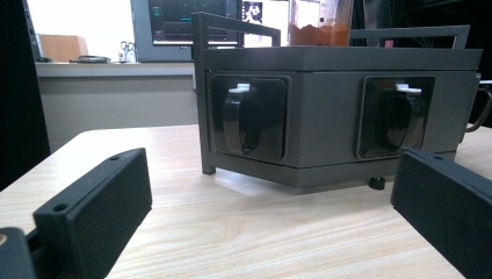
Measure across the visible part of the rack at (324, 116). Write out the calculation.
Actual size ≈ 31.3 cm
Opposite edges: (196, 97), (470, 111)
Size in the image = √((470 − 196)² + (111 − 97)²) = 274 px
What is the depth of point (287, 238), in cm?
19.3
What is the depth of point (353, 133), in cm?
23.9
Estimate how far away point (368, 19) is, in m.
1.450
